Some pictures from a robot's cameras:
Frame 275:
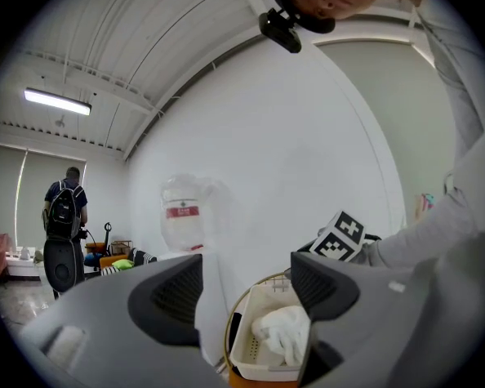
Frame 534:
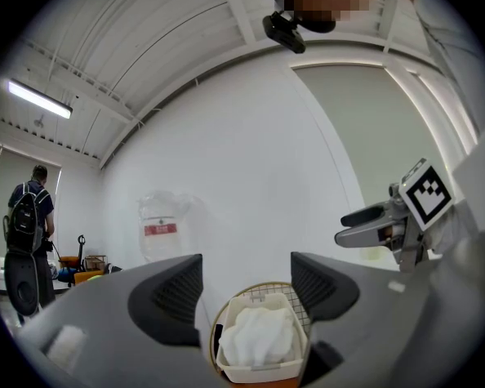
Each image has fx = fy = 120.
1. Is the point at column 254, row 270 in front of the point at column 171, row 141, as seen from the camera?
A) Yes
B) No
A)
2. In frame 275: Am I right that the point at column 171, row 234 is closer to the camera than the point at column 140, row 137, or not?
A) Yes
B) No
A)
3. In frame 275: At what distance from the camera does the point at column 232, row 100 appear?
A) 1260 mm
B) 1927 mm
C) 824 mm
C)
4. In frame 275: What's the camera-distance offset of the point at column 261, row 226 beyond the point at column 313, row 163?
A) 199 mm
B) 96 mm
B)
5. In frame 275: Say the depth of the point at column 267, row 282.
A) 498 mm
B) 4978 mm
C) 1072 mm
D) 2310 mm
A)
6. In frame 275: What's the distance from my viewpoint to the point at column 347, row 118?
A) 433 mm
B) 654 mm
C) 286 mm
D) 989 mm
A)
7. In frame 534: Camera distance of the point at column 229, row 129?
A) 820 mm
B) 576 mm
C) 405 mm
A)
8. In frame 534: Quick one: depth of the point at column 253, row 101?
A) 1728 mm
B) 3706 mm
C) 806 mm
C)
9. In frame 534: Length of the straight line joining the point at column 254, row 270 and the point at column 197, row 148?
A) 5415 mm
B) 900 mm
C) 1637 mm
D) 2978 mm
B)
